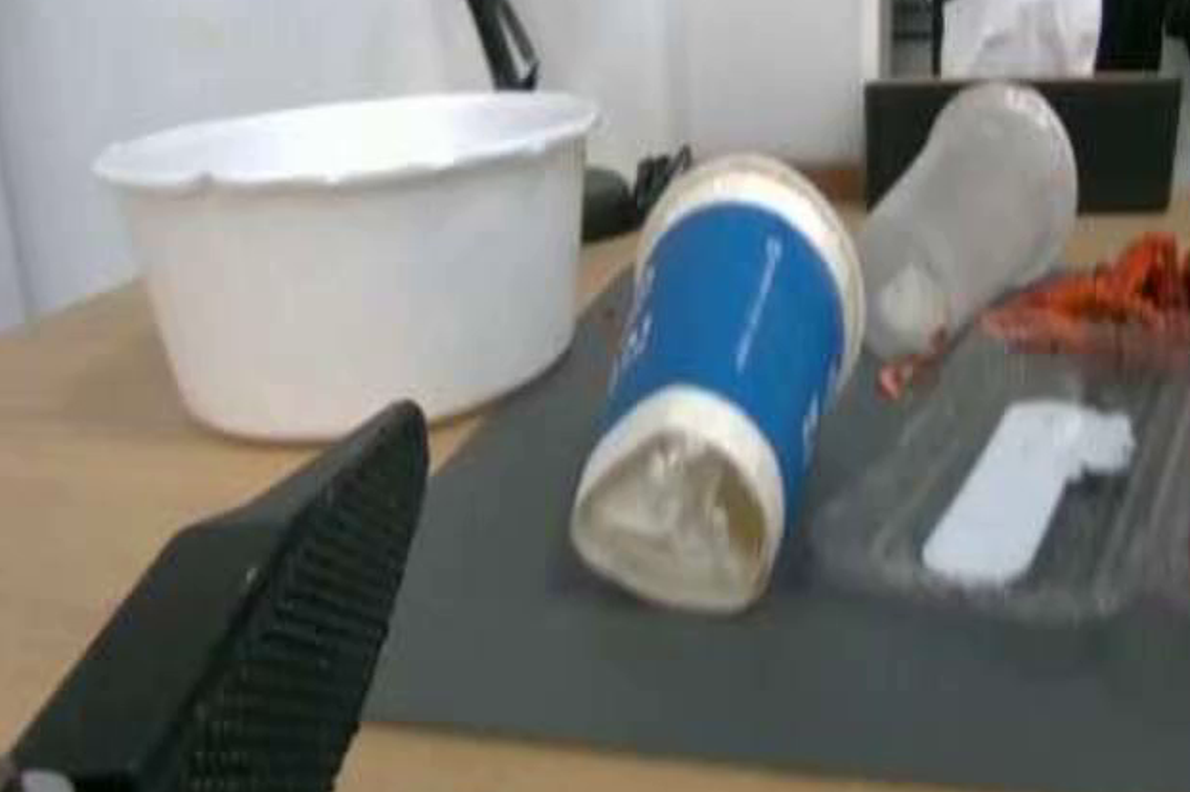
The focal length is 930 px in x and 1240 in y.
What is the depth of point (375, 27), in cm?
89.7
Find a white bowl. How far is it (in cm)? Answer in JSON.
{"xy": [356, 251], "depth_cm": 37.3}
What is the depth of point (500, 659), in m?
0.271
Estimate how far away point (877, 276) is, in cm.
45.1
